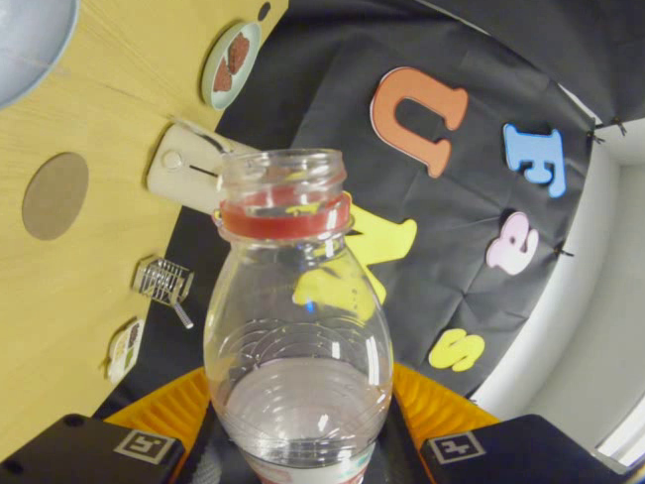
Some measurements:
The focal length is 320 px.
<question>How distant is the point at (x=339, y=298) from the point at (x=50, y=161)? [m] No need to be exact. Answer in JSON.</question>
<answer>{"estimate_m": 0.30}</answer>
<question>Judging by depth only, is the point at (x=194, y=291) nearer to the viewer than the point at (x=327, y=200)? Answer in JSON.</question>
<answer>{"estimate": false}</answer>
<question>I'd like the distance from the camera to the point at (x=171, y=326). [m] No need to be exact. Answer in JSON.</question>
<answer>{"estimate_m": 0.80}</answer>
<question>Let me know the depth of the point at (x=174, y=273). [m] No need to be exact. Answer in JSON.</question>
<answer>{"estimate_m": 0.60}</answer>
